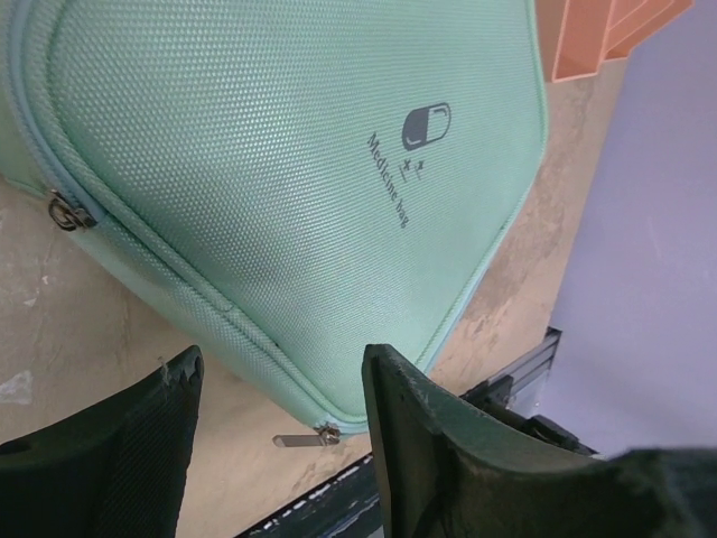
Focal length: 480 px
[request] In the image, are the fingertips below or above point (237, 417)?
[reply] above
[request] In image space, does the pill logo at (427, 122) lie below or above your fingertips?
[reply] above
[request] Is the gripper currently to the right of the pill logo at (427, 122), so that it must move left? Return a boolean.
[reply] false
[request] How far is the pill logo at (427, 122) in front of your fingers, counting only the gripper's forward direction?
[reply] 10.5cm
